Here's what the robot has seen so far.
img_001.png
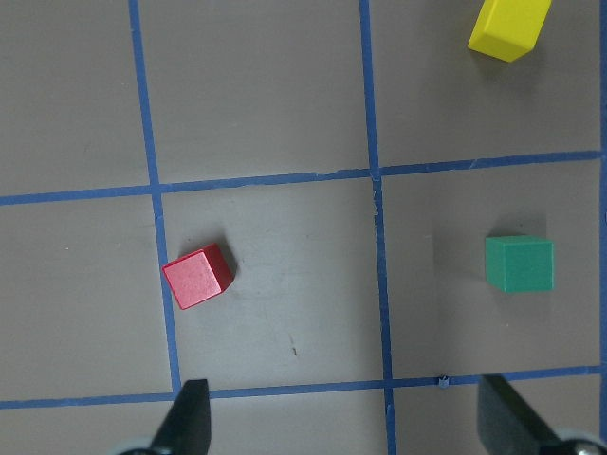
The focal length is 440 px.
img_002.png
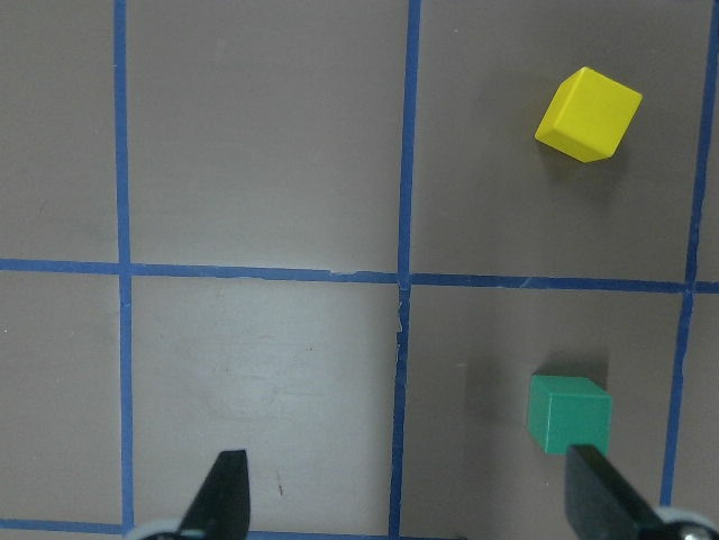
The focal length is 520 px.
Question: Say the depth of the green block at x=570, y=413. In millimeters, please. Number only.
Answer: 403

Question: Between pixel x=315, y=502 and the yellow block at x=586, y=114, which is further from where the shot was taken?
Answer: pixel x=315, y=502

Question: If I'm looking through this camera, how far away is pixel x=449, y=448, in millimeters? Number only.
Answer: 460

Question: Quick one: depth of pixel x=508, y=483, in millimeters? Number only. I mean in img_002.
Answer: 463

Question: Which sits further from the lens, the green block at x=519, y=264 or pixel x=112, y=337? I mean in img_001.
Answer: pixel x=112, y=337

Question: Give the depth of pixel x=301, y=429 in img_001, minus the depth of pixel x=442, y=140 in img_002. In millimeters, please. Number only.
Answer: 75

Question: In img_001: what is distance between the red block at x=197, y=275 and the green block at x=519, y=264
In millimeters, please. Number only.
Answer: 316

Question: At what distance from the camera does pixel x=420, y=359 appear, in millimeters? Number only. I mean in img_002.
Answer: 452

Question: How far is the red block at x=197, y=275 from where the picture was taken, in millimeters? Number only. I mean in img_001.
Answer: 440

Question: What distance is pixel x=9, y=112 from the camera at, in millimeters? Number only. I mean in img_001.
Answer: 475

